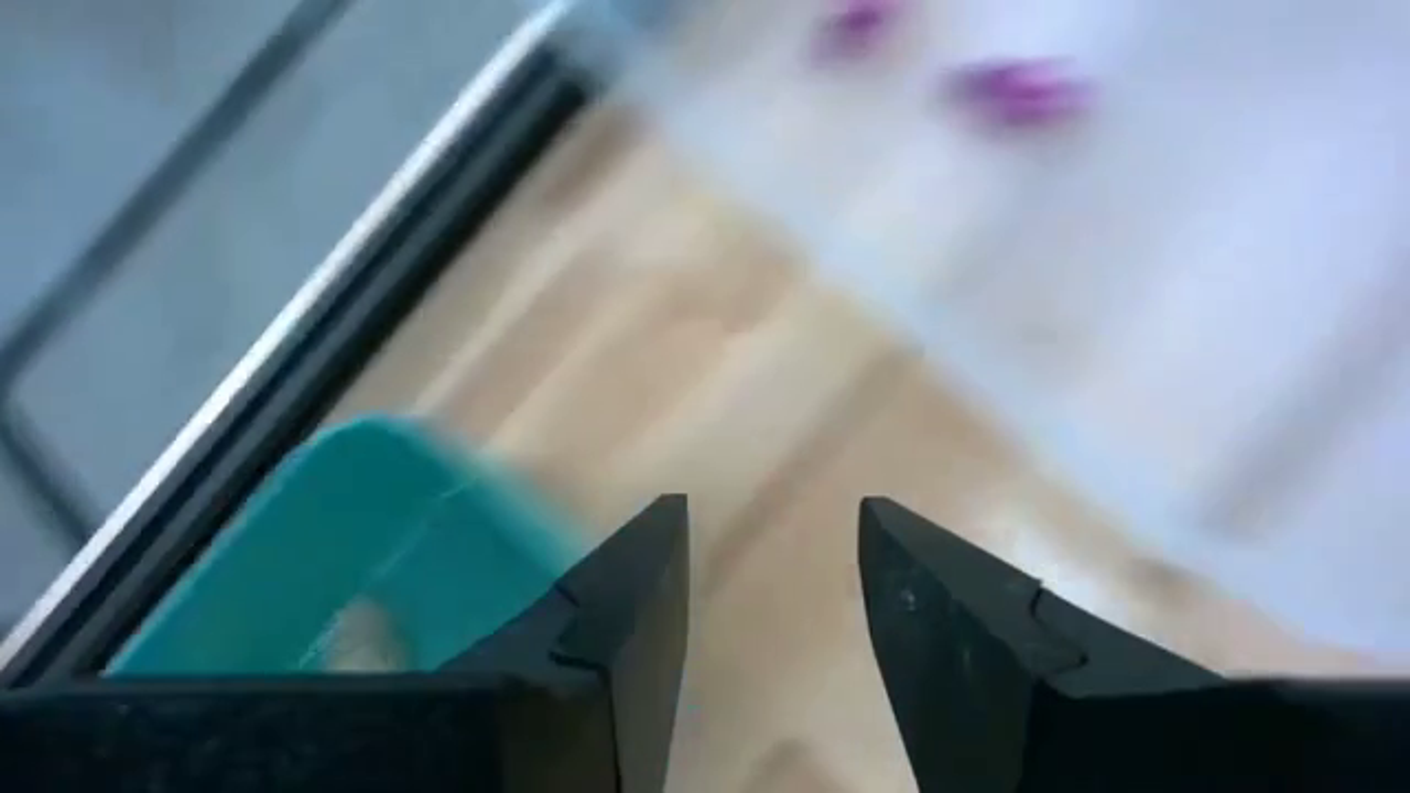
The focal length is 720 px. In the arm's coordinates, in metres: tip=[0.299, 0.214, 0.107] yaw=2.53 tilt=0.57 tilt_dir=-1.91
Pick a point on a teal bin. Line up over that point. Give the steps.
Teal bin: pixel (333, 576)
Where the gripper would land: (808, 535)
Gap right in the picture ≈ -0.146 m
Gap up in the picture ≈ -0.012 m
Picture right, in the arm's axes = (cos(yaw), sin(yaw)) = (cos(2.53), sin(2.53)) = (-0.819, 0.574)
Picture up, in the arm's axes = (-sin(yaw), cos(yaw)) = (-0.574, -0.819)
Move = gap right × picture right + gap up × picture up = -0.146 × (-0.819, 0.574) + (-0.012) × (-0.574, -0.819) = (0.126, -0.074) m
Target = tip + move = (0.299, 0.214) + (0.126, -0.074) = (0.425, 0.140) m
Distance to move = √(0.126² + (-0.074)²) = 0.146 m
Lined up before moving (within 0.02 m)? 0.146 ≥ 0.02, so no
